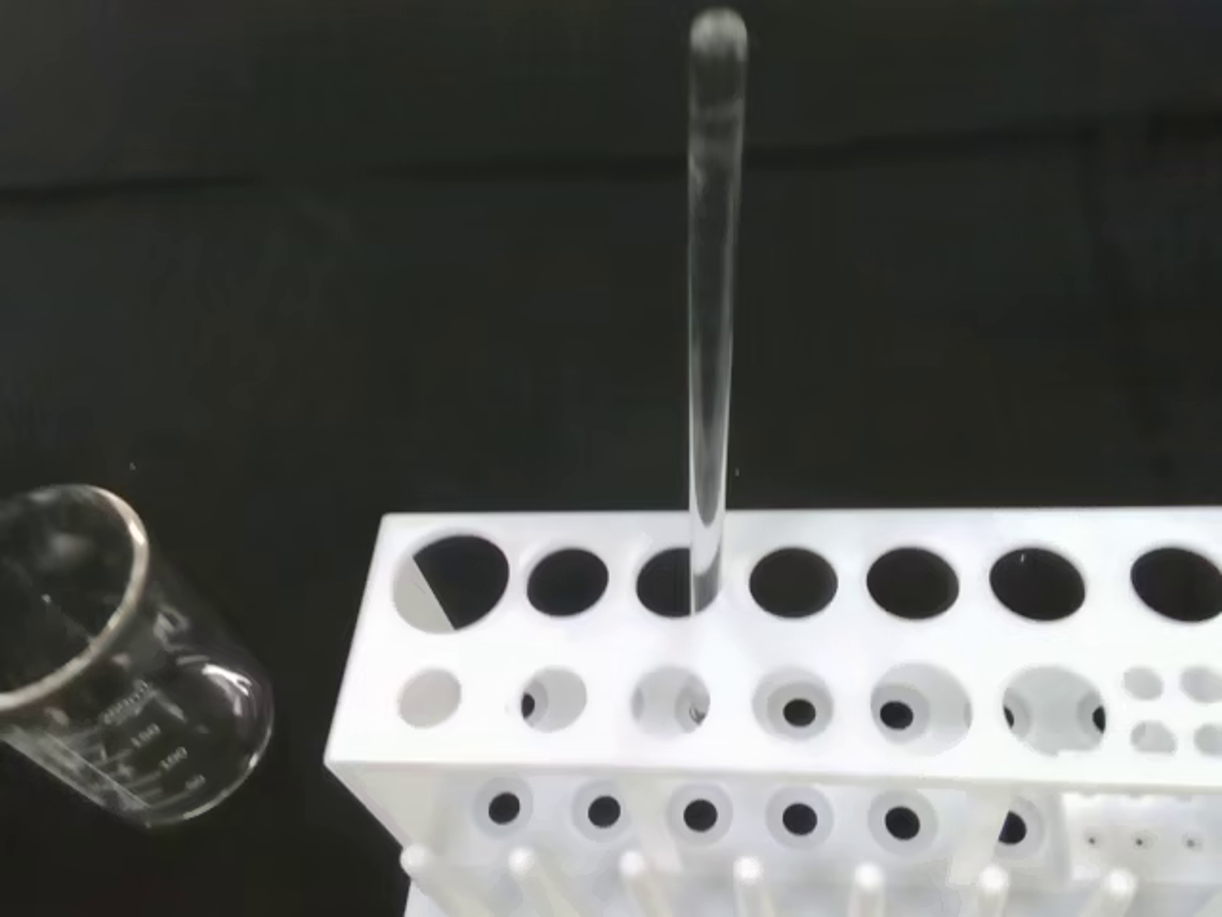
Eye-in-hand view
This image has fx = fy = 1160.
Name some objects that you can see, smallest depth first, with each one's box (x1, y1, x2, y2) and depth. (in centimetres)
- glass stirring rod: [687, 10, 748, 613]; 15.8 cm
- glass beaker: [0, 485, 273, 827]; 30.7 cm
- white test tube rack: [327, 321, 1222, 917]; 35.8 cm

